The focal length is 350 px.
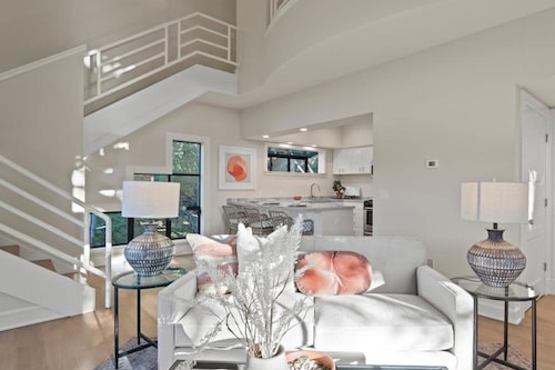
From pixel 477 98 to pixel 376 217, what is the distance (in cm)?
171

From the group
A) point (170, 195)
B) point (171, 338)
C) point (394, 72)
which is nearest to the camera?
point (171, 338)

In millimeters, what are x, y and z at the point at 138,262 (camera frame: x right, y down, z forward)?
(-976, 551, 2572)

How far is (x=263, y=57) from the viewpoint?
5.01m

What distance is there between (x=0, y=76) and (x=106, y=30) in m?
1.82

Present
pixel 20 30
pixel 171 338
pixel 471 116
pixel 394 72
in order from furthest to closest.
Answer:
pixel 20 30 > pixel 394 72 > pixel 471 116 > pixel 171 338

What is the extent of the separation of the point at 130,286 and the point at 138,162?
138 inches

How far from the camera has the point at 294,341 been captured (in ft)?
6.87

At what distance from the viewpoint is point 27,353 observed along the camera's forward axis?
8.94 ft

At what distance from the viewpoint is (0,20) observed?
4.61 metres

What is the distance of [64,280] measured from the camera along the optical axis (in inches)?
134

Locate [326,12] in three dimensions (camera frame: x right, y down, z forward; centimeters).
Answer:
(49, -166, 335)

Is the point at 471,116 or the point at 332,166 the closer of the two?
the point at 471,116

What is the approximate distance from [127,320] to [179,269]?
0.98m

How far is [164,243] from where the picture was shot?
8.75 feet

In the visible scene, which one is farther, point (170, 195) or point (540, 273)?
point (540, 273)

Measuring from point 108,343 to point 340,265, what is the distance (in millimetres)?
1929

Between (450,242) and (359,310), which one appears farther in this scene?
(450,242)

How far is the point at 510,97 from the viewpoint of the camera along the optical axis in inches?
118

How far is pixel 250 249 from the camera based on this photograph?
245 cm

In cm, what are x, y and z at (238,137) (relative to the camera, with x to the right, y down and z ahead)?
(-72, -91, 674)

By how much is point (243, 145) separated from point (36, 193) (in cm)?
341

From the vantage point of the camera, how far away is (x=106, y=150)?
5.32m
